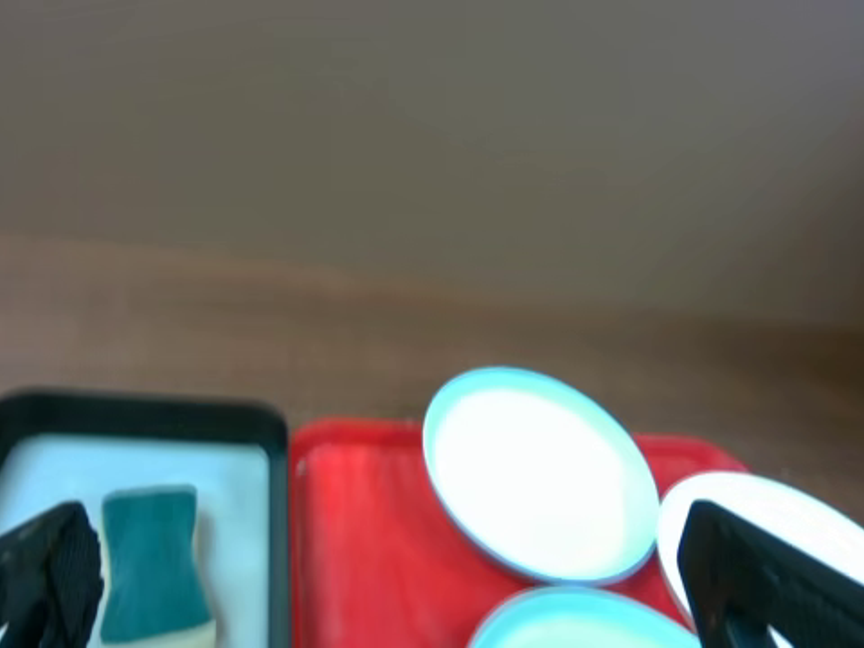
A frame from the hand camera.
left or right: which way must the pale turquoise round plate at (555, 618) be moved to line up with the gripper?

left

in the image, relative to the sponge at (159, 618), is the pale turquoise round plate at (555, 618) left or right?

right

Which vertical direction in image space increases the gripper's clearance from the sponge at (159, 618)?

up

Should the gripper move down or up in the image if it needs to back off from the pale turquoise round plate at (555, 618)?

up

